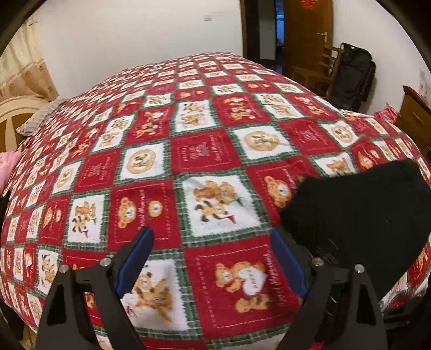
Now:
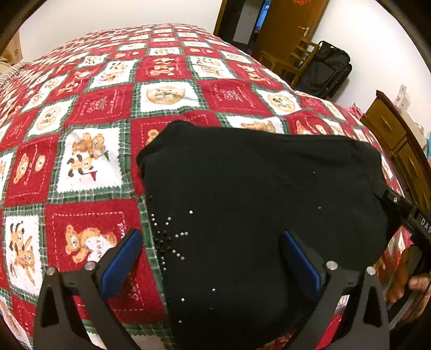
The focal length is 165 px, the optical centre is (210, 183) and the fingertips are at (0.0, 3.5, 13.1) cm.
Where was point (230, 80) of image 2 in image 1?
[302, 119]
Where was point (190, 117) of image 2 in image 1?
[291, 163]
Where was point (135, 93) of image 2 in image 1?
[233, 140]
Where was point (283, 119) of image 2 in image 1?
[350, 153]
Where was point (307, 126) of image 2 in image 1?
[365, 153]
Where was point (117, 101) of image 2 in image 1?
[220, 148]
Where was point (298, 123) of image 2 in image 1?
[359, 153]
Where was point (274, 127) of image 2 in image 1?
[347, 162]
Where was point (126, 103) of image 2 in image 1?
[231, 150]
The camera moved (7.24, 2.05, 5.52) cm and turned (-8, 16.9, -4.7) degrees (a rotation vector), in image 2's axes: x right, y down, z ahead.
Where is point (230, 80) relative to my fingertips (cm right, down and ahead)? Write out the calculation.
Match in image 1: (302, 119)
Lens distortion: too large to triangulate
Depth ≈ 23.7 cm
Right of the camera ≈ 3.4 cm
Down from the camera ≈ -17.4 cm
Offset = (right, down, depth) - fingertips = (3.4, -17.4, 23.7) - (0.0, 3.5, 13.1) = (3.4, -20.9, 10.6) cm
Between the fingers? no
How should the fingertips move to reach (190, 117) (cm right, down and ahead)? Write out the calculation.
Match in image 1: (291, 163)
Lens distortion: too large to triangulate
Depth ≈ 17.2 cm
Right of the camera ≈ -2.3 cm
Down from the camera ≈ -7.3 cm
Offset = (right, down, depth) - fingertips = (-2.3, -7.3, 17.2) - (0.0, 3.5, 13.1) = (-2.3, -10.8, 4.1) cm
Between the fingers? no
